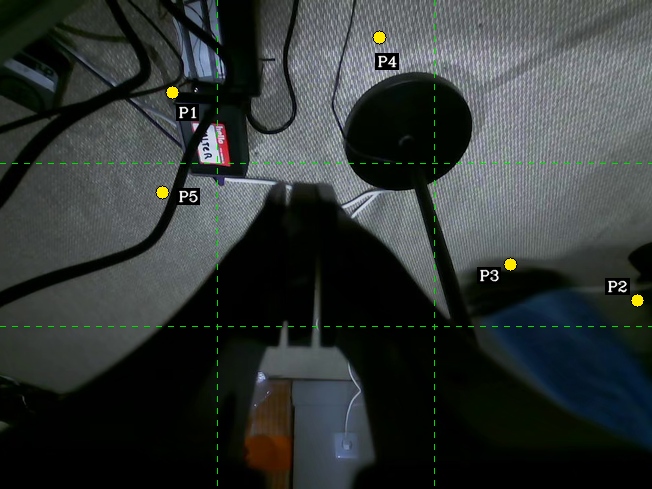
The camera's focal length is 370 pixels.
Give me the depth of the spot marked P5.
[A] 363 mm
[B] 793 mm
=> [B] 793 mm
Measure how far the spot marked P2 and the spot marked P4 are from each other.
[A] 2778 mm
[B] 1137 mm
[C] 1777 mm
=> [B] 1137 mm
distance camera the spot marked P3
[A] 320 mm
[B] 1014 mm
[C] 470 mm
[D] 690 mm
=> [B] 1014 mm
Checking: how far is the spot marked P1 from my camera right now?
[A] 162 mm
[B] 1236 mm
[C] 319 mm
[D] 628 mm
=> [D] 628 mm
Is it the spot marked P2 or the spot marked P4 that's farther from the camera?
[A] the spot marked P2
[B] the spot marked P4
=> [A] the spot marked P2
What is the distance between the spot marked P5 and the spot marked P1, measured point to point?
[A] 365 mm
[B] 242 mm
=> [B] 242 mm
